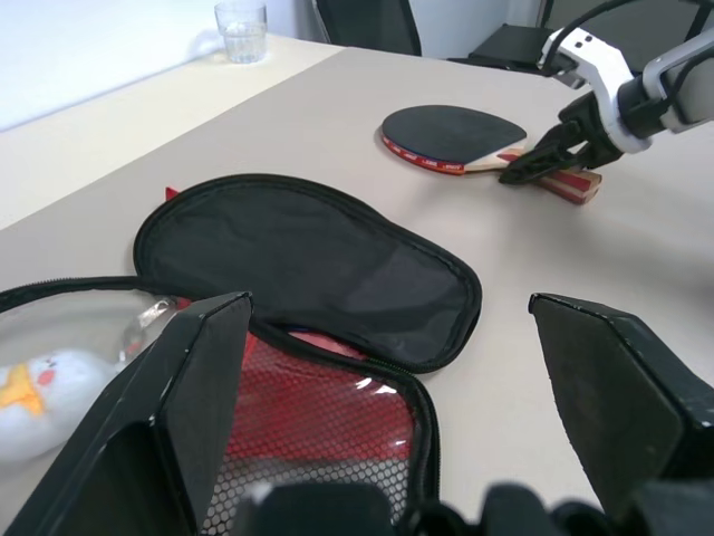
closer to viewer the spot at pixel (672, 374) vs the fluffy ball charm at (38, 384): spot at pixel (672, 374)
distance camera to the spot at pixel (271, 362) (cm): 24
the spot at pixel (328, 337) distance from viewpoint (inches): 10
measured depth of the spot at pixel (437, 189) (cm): 42
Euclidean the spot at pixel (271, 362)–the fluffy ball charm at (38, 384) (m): 0.11
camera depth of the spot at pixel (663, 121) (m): 0.32
